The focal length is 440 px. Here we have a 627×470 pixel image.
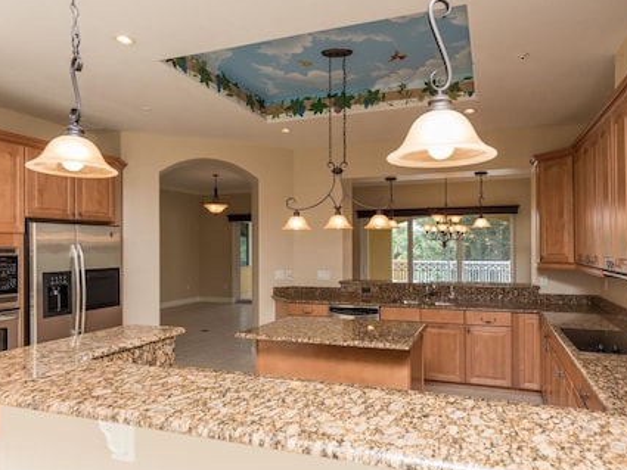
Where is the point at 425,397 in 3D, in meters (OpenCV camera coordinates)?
(0.29, 0.41, 1.09)

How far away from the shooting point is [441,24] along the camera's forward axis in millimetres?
2914

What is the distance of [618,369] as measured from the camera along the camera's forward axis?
195 cm

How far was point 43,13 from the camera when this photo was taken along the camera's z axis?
8.29 feet

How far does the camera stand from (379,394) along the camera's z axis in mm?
1113

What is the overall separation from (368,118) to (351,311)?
1990 mm

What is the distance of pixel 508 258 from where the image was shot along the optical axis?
335 inches

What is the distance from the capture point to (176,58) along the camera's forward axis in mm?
3084

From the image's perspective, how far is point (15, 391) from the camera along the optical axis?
1171 mm

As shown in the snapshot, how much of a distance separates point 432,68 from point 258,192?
257 cm

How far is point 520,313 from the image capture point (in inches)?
162

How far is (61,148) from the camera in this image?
5.42 ft

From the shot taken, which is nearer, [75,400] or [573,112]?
[75,400]

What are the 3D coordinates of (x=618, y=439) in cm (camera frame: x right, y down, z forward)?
(59, 40, 80)

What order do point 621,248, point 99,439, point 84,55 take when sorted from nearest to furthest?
point 99,439, point 621,248, point 84,55

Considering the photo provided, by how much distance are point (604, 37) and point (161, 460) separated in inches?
123

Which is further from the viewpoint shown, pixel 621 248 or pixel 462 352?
pixel 462 352

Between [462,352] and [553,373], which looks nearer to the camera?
[553,373]

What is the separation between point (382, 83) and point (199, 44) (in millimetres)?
1787

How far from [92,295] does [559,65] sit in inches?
167

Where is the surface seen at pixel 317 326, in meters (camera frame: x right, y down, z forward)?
(0.04, 0.65, 3.12)

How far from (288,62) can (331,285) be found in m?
2.72

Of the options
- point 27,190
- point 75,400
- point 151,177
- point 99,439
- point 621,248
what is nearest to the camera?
point 75,400
